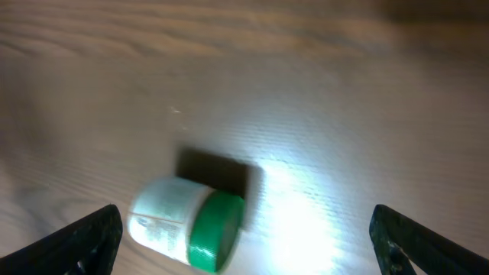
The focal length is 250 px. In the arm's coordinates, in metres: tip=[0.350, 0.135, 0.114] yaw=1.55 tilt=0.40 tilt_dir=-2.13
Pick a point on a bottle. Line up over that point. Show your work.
Bottle: at (186, 215)
Going straight down, the gripper lands at: (294, 147)
Error right in the image ≈ -0.075 m
Error up in the image ≈ -0.051 m
Image right, in the arm's axes = (cos(yaw), sin(yaw)) = (cos(1.55), sin(1.55)) = (0.021, 1.000)
Image up, in the arm's axes = (-sin(yaw), cos(yaw)) = (-1.000, 0.021)
Move = error right × image right + error up × image up = -0.075 × (0.021, 1.000) + (-0.051) × (-1.000, 0.021) = (0.049, -0.076) m
Goal = tip + move = (0.350, 0.135) + (0.049, -0.076) = (0.399, 0.059) m
Distance to move = √(0.049² + (-0.076)²) = 0.090 m
Lined up already (within 0.02 m)? 0.090 ≥ 0.02, so no
